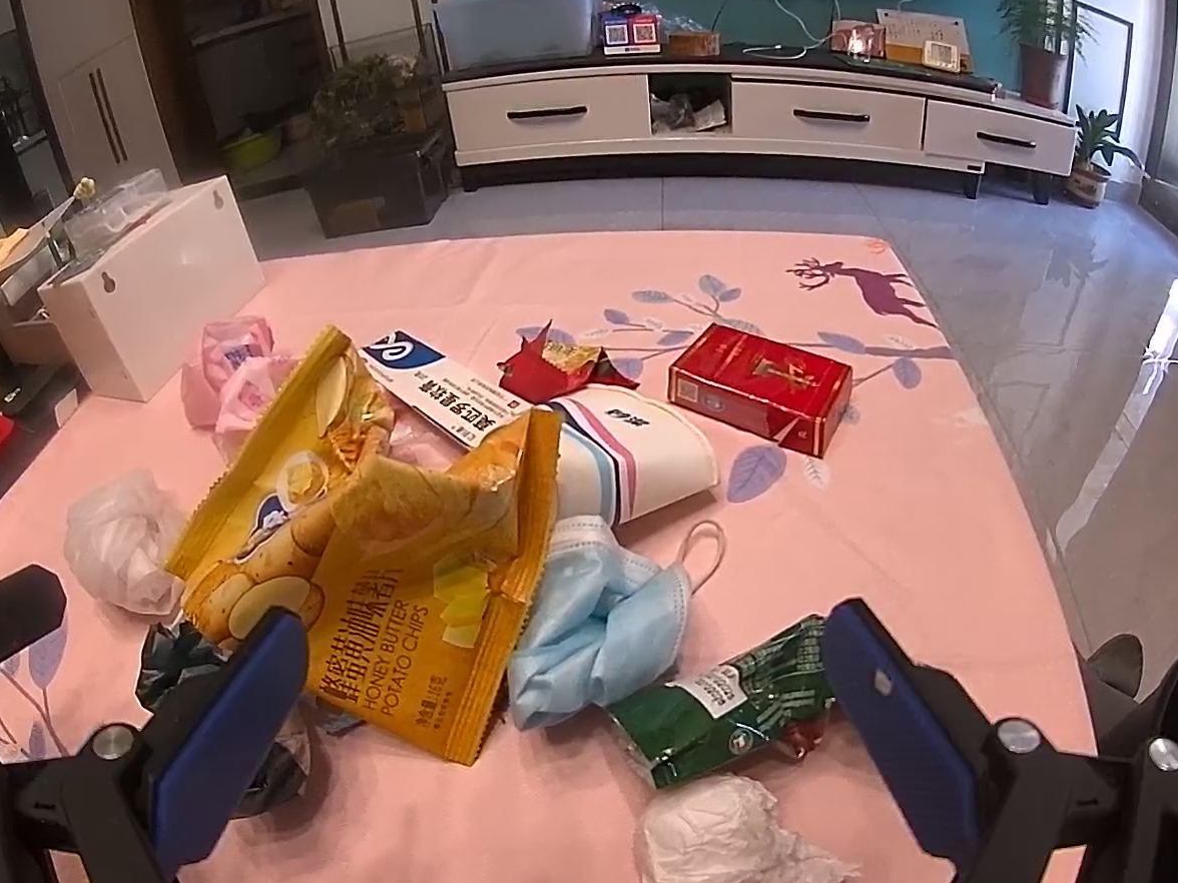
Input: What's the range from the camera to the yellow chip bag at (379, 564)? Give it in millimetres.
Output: The depth is 189 millimetres.
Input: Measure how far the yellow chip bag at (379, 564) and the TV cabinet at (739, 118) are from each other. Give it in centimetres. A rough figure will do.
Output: About 183 centimetres, straight-line.
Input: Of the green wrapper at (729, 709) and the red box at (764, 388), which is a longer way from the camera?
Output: Looks like the red box.
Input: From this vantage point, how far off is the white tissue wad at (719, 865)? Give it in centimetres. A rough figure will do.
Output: Around 15 centimetres.
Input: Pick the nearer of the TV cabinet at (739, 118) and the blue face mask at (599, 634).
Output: The blue face mask, it seems.
